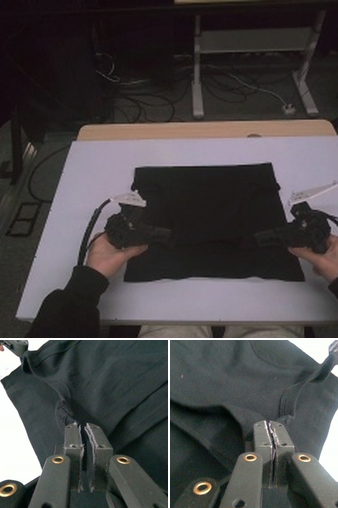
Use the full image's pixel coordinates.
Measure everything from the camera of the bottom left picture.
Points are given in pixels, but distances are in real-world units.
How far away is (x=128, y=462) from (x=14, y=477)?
0.532 feet

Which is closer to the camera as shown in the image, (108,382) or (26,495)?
(26,495)

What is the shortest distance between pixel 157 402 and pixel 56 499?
137 millimetres

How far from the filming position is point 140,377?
7.21 inches

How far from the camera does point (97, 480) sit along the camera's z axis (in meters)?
0.082

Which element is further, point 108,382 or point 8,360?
point 8,360

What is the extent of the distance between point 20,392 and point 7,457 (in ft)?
0.394

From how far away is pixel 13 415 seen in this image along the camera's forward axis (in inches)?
9.45

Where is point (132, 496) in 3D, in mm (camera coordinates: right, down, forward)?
(16, 24, 51)

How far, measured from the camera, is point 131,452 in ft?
0.425

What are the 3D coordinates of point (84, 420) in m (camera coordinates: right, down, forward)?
(0.000, -0.004, 0.174)

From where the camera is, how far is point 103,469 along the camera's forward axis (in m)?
0.081

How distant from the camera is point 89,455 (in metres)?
0.092

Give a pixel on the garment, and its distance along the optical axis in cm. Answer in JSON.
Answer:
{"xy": [134, 385], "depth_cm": 18.1}

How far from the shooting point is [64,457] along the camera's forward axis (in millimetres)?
72

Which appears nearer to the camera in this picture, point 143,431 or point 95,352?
point 143,431

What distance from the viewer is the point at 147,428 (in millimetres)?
135

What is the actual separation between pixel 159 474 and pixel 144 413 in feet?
0.206
